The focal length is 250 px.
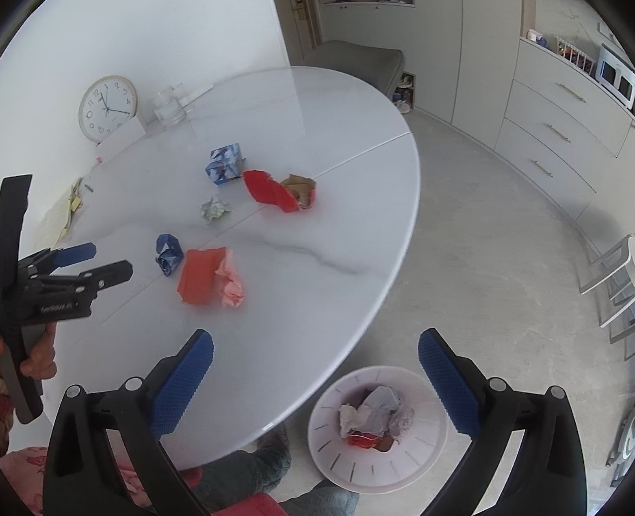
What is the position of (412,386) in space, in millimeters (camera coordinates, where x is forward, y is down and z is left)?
(420, 250, -188)

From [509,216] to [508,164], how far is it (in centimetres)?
52.6

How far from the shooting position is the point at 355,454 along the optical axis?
1.468 feet

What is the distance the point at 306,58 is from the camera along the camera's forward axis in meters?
0.699

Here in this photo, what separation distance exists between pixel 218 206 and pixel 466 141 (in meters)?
1.878

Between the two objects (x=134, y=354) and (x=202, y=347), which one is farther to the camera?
(x=134, y=354)

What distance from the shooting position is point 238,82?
694 mm

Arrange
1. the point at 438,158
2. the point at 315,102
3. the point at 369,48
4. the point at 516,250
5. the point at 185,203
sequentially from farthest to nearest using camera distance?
the point at 438,158, the point at 516,250, the point at 369,48, the point at 315,102, the point at 185,203

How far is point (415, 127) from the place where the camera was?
1.616 metres

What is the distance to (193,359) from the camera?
86mm

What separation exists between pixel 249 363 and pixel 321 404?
0.818 ft

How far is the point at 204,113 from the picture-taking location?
58.1 cm

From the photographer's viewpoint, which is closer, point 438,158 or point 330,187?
point 330,187

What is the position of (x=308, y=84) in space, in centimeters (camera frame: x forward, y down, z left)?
(55.7, -46.6, 2.2)

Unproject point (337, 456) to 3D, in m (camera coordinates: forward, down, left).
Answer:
(0.399, 0.413, -0.042)

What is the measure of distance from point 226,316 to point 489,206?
145.2 cm

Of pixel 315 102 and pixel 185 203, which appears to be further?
pixel 315 102

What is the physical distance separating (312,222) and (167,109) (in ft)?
2.035

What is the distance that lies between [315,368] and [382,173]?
267mm

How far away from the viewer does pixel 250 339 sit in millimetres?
242

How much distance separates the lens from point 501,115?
1099 millimetres

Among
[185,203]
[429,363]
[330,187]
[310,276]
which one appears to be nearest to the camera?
[429,363]

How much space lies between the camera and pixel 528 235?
102.6 cm
